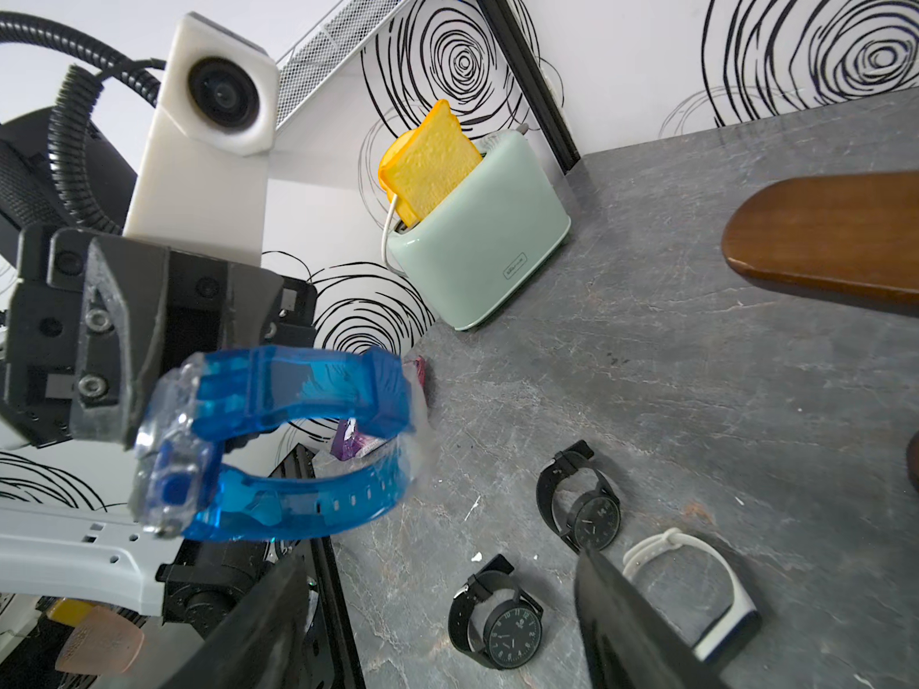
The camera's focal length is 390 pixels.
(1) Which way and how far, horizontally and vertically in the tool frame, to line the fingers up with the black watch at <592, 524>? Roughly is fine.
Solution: Right: 10 cm, down: 14 cm
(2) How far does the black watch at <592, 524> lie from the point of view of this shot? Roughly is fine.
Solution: 27 cm
